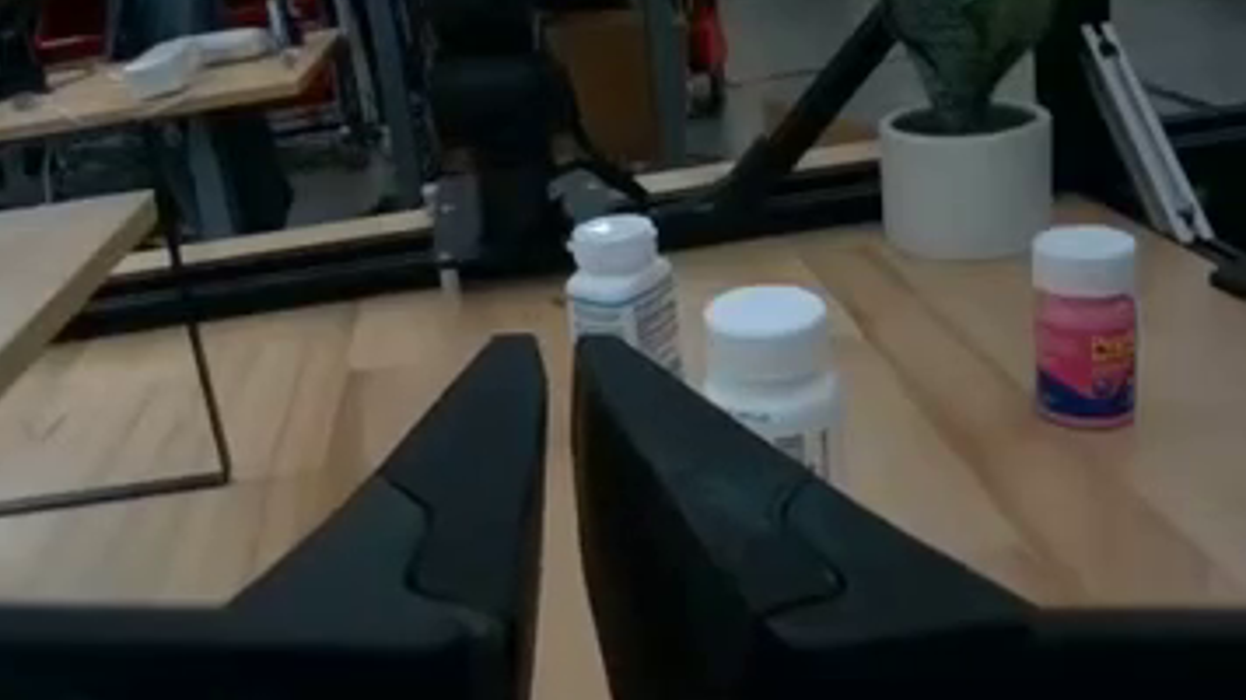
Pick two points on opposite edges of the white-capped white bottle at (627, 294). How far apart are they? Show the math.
Actual size ≈ 5.0 cm
Edges: (568, 299), (672, 292)
Size in the image = √((672 − 568)² + (299 − 292)²) = 104 px
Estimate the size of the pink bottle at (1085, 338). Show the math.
Actual size ≈ 8.2 cm
Edges: (1085, 229), (1085, 425)
Size in the image = 425 − 229 = 196 px
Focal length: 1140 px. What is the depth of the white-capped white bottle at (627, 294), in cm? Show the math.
Distance = focal length × actual size ÷ size in the image = 1140 × 5.0 ÷ 104 = 54.8 cm
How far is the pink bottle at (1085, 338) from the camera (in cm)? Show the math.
Distance = focal length × actual size ÷ size in the image = 1140 × 8.2 ÷ 196 = 47.7 cm
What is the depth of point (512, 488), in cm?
7.4
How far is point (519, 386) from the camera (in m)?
0.092
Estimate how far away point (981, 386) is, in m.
0.515
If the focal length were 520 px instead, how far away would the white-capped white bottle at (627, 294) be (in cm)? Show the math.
Distance = focal length × actual size ÷ size in the image = 520 × 5.0 ÷ 104 = 25.0 cm
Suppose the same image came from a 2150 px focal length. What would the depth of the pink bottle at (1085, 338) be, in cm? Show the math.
Distance = focal length × actual size ÷ size in the image = 2150 × 8.2 ÷ 196 = 89.9 cm
